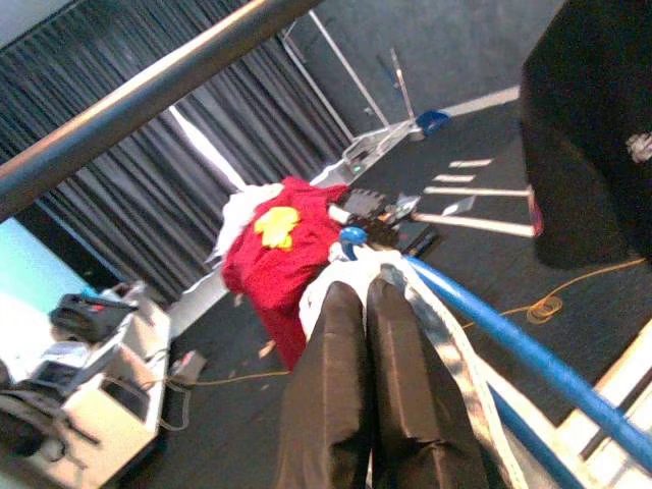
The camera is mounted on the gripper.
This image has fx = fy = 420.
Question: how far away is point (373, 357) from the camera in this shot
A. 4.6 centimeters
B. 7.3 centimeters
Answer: B.

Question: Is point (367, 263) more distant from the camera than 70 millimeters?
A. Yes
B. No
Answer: A.

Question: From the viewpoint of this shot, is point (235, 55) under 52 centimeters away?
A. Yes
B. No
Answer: A.

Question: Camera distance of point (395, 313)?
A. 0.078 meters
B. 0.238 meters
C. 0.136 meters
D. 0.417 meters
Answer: A.

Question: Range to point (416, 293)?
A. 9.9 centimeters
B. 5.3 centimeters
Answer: A.

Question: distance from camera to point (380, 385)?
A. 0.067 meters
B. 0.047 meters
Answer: A.

